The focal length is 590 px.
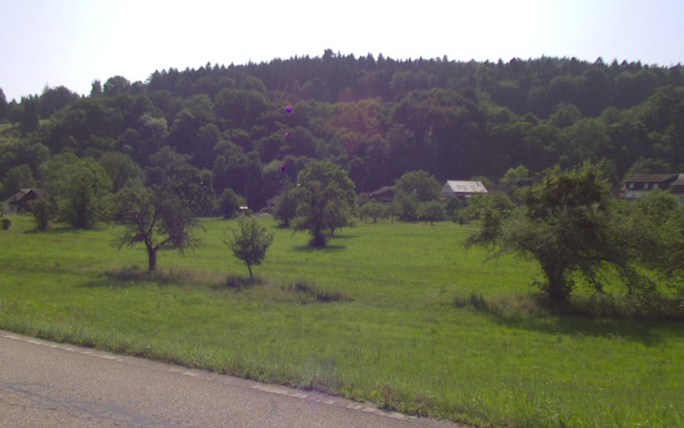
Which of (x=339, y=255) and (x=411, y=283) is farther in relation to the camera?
(x=339, y=255)

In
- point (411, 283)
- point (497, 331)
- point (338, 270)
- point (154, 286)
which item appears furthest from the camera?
point (338, 270)

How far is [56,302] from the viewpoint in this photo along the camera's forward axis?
32015 millimetres

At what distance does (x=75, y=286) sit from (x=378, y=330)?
22.4 meters

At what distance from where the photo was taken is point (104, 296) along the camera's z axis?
35.4 m

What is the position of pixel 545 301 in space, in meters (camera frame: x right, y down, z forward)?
(11.67, 4.99, 36.28)

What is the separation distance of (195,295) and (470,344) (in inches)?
721

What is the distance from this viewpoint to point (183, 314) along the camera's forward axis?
29.8 metres

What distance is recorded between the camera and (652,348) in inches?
1008

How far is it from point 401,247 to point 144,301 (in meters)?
44.8

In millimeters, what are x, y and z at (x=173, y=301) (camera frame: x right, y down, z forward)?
(-9999, 5017, 34171)

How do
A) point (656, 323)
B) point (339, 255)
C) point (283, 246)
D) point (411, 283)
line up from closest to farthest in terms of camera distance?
point (656, 323) < point (411, 283) < point (339, 255) < point (283, 246)

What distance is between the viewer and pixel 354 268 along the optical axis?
5279 centimetres

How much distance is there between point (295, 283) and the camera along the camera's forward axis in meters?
42.8

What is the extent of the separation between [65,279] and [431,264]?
108 feet

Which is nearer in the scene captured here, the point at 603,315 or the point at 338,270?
the point at 603,315

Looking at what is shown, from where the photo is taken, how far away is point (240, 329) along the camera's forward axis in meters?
26.9

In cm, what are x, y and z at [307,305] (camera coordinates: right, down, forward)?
(-202, 510, 3380)

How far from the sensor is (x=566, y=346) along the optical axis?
2551 centimetres

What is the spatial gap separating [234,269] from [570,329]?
28111mm

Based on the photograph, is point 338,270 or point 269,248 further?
point 338,270

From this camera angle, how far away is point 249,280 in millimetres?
43566

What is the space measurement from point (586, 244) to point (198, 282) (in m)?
24.3
